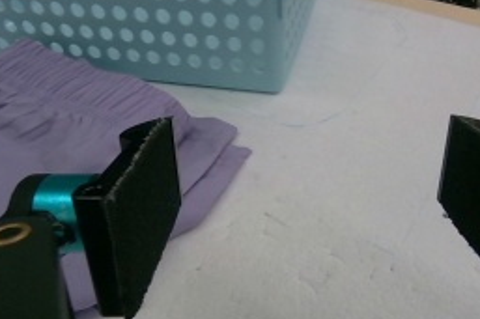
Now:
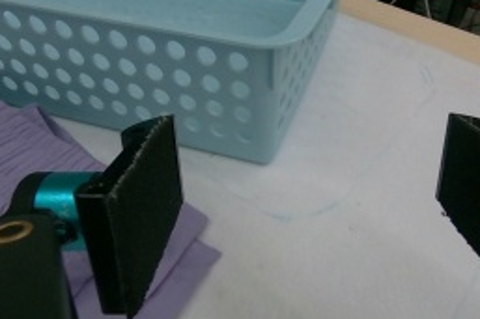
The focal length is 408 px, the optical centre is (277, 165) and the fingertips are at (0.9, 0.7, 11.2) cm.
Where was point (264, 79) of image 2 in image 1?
[274, 9]
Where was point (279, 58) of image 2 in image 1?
out of view
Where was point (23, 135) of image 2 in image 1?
[82, 74]
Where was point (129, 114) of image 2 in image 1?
[161, 62]
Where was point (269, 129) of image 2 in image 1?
[279, 59]
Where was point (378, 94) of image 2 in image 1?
[360, 41]
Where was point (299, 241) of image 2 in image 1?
[312, 139]
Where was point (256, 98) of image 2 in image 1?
[268, 28]
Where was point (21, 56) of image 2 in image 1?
[69, 20]
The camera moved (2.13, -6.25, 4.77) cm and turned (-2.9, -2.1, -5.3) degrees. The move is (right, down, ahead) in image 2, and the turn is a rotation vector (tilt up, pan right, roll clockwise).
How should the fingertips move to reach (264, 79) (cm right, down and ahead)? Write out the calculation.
Match in image 1: (274, 9)
Lens distortion: small
With the camera's turn undone = (274, 9) rotated by (2.9, 2.1, 5.3) degrees = (305, -14)
Disparity in y = -14 - 79 = -93 px
Pixels from centre = -14 - 165 = -179 px
Depth = (focal length * move down - pixels from centre * move ahead) / disparity = (408 * (-6.25) - (-179) * 4.77) / (-93) = (-2550 - (-853.83)) / (-93) = -1696.17 / (-93) = 18.2 cm
Right of the camera = (x - centre x) * depth / focal length = (264 - 277) * 18.2 / 408 = -0.6 cm
Down from the camera = (y - centre y) * depth / focal length = (79 - 165) * 18.2 / 408 = -3.8 cm
From the fingertips = (right, down, depth) - fingertips = (-0.6, -3.8, 18.2) - (0.9, 0.7, 11.2) = (-1.5, -4.5, 7.0) cm
Between the fingers? no
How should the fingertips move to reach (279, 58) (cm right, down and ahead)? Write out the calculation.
Match in image 1: out of view, so can't triangulate
Estimated depth ~ 17.4 cm
Right of the camera = (x - centre x) * depth / focal length = (279 - 277) * 17.4 / 408 = 0.1 cm
Down from the camera = (y - centre y) * depth / focal length = (58 - 165) * 17.4 / 408 = -4.6 cm
From the fingertips = (right, down, depth) - fingertips = (0.1, -4.6, 17.4) - (0.9, 0.7, 11.2) = (-0.8, -5.3, 6.2) cm
Between the fingers? no
